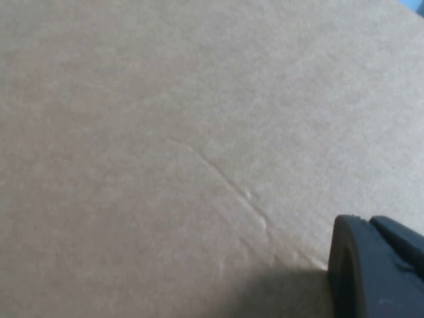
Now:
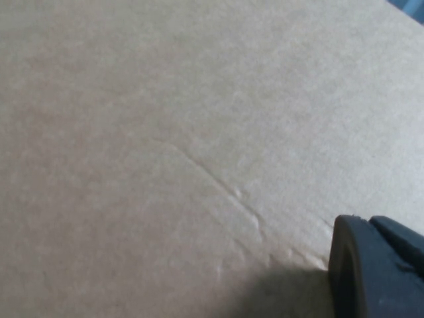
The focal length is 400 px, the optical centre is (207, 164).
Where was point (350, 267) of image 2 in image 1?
on the gripper
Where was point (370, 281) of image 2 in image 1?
on the gripper
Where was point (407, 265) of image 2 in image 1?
on the gripper
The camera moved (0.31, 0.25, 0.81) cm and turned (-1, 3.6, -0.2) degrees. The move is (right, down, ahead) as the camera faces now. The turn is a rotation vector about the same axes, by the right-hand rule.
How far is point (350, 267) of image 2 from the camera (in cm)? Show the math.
In image 1: it moves with the camera, so can't triangulate
Estimated depth ≈ 9.6 cm
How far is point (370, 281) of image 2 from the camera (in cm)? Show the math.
In image 1: it moves with the camera, so can't triangulate
Estimated depth ≈ 8.0 cm
